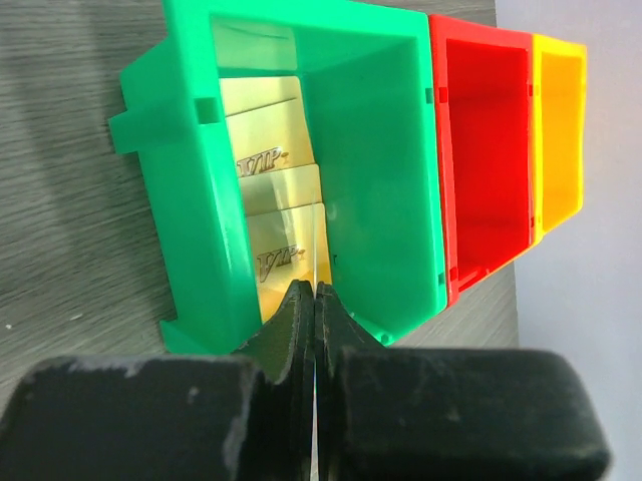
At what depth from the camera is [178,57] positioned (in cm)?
10.2

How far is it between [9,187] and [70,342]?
0.06m

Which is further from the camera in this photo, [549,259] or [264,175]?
[549,259]

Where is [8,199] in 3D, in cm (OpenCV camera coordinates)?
(-11.4, -1.6, 14.1)

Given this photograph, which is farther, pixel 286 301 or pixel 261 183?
pixel 261 183

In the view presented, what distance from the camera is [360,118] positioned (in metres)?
0.20

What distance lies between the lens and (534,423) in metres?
0.03

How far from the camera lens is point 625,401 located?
0.47 metres

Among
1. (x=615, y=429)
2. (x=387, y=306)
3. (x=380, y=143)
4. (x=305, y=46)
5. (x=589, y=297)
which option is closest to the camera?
(x=305, y=46)

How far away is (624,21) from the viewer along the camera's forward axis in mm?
347

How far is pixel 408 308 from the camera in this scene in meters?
0.21

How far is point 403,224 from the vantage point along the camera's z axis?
199 millimetres

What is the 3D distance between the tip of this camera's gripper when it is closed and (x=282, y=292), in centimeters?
7.6

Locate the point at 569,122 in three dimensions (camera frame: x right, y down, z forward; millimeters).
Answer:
(213, -104, 336)

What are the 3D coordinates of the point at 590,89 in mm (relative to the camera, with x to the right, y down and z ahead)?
(261, -149, 379)

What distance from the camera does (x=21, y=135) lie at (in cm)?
14.2

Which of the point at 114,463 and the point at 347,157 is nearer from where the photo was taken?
the point at 114,463

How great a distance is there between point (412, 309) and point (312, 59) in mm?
135

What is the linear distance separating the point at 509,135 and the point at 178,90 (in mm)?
231

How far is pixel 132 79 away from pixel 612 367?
564 millimetres

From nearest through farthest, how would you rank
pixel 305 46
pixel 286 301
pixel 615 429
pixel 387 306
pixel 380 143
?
1. pixel 286 301
2. pixel 305 46
3. pixel 380 143
4. pixel 387 306
5. pixel 615 429

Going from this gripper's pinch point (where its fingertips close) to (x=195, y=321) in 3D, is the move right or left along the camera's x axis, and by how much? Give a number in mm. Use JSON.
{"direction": "left", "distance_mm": 48}

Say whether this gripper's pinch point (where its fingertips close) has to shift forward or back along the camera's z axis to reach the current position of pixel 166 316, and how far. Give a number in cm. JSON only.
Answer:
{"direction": "forward", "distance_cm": 3.5}

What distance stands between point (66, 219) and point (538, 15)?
0.45 m

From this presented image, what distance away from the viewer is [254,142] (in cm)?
19.9

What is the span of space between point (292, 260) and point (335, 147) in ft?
0.22

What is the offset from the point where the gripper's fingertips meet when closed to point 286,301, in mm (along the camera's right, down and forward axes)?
(-7, -1, -30)
